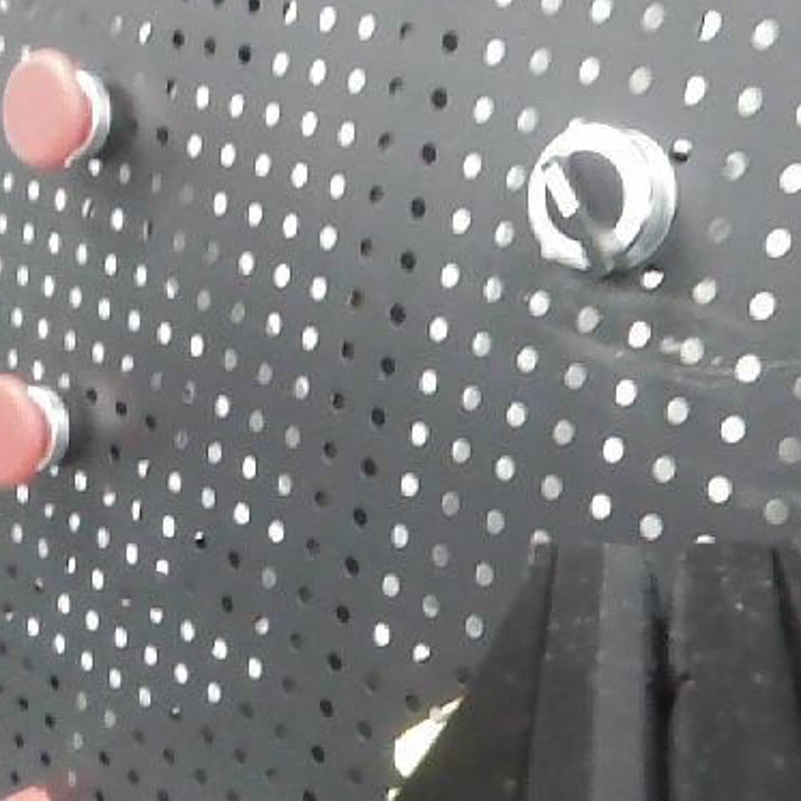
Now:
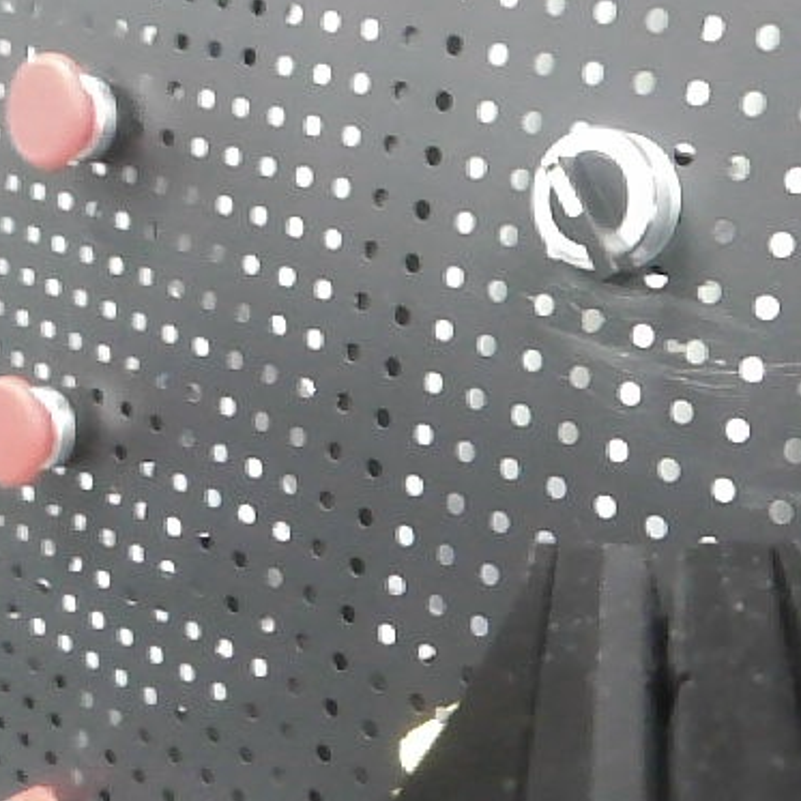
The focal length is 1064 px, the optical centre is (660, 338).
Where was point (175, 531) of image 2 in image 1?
[169, 531]
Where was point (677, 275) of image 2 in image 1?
[673, 274]
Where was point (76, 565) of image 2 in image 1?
[70, 566]
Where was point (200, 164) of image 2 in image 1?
[196, 162]
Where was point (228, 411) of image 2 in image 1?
[223, 410]
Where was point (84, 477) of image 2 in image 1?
[78, 477]
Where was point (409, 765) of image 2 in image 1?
[405, 766]
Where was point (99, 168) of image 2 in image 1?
[94, 167]
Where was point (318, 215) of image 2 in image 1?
[314, 214]
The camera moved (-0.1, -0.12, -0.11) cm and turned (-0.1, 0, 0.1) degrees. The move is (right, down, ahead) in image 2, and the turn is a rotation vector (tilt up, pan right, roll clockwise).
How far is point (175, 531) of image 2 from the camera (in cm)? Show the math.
Match in image 1: (169, 531)
Lens distortion: small
Without the rotation = (169, 531) rotated by (0.1, 0, -0.1) degrees = (169, 530)
Shift in x = 169 − 175 = -6 px, too small to triangulate
Estimated depth ≈ 38.3 cm
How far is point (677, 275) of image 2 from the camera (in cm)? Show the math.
Match in image 1: (673, 274)
Lens distortion: small
Without the rotation = (673, 274) rotated by (0.1, 0, -0.1) degrees = (673, 272)
Shift in x = 673 − 677 = -4 px, too small to triangulate
Estimated depth ≈ 28.4 cm
